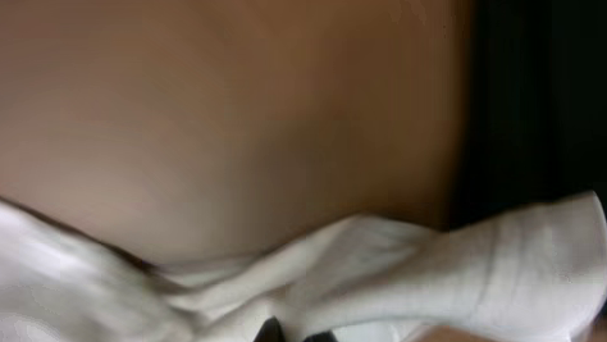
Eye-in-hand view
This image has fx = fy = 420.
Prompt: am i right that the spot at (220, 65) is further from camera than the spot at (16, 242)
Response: Nope.

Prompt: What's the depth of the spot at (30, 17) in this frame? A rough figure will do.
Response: 10 in.

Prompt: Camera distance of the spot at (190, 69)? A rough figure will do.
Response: 10 in.

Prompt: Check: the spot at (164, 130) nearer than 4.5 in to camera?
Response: Nope.

